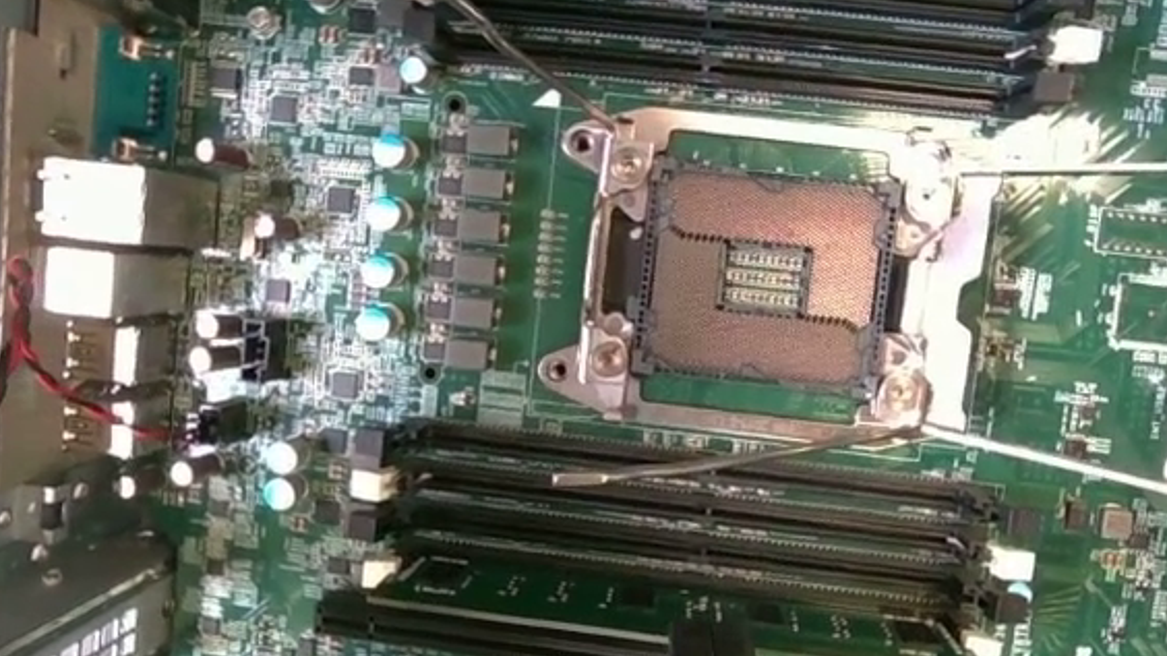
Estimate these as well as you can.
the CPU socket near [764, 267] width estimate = 6 centimetres
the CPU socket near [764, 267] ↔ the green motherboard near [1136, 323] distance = 9 centimetres
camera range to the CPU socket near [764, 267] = 20 centimetres
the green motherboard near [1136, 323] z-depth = 19 centimetres
